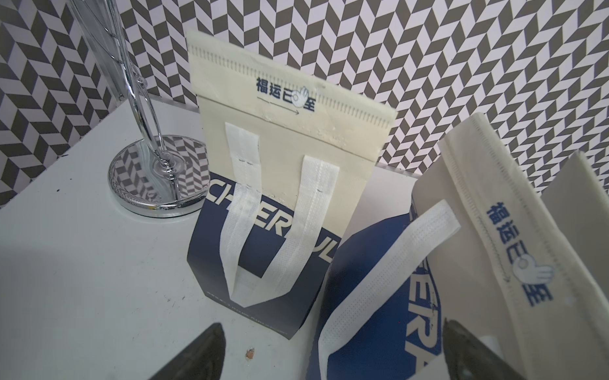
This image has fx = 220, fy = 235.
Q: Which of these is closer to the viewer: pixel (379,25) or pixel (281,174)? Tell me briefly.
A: Should be pixel (281,174).
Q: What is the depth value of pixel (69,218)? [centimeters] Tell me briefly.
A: 31.6 cm or so.
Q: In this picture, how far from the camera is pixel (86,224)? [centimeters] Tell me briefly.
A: Depth: 31.5 cm.
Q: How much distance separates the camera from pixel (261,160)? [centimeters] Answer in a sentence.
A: Pixel (261,160) sits about 15.6 cm away.
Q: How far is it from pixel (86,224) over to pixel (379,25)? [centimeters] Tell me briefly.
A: roughly 49.7 cm
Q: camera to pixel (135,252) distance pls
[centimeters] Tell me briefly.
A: 30.4 cm, roughly.
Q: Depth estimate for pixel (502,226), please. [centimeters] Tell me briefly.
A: Roughly 10.9 cm from the viewpoint.
